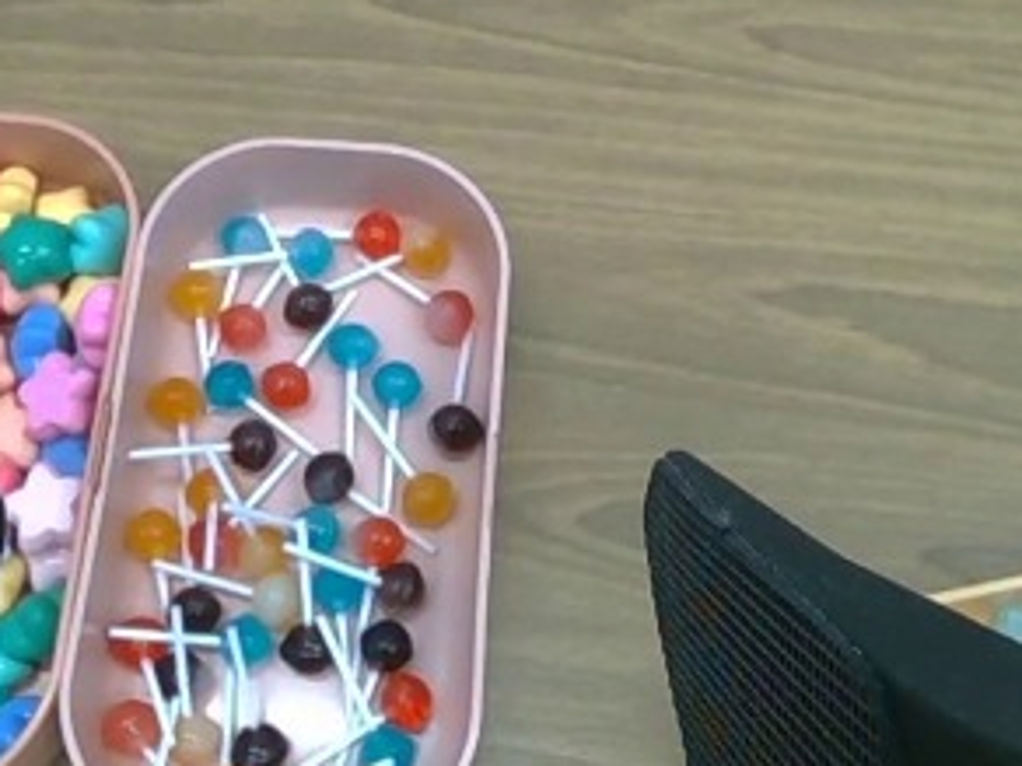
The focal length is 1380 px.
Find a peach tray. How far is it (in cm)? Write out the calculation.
Location: (306, 183)
Edge pixels: (101, 490), (492, 515)
Size in pixels = √((492 - 101)² + (515 - 490)²) = 392 px
True size ≈ 10.6 cm
Depth = focal length × true size / size in pixels = 1380 × 10.6 / 392 = 37.3 cm
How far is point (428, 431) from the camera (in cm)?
38.7
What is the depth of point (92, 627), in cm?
34.9
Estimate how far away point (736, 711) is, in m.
0.115
